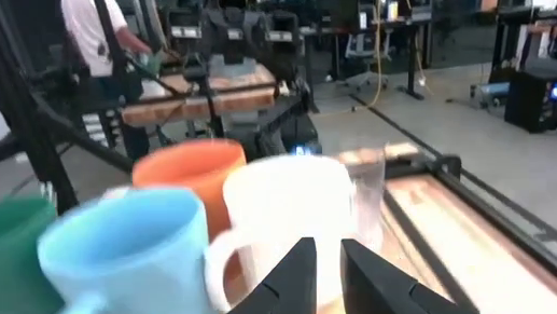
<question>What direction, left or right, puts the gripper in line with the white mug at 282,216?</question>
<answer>left</answer>
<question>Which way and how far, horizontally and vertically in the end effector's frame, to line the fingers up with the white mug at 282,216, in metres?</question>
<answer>0.023 metres left, 0.034 metres down</answer>
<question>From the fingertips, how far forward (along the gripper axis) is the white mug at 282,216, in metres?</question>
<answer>0.101 metres</answer>
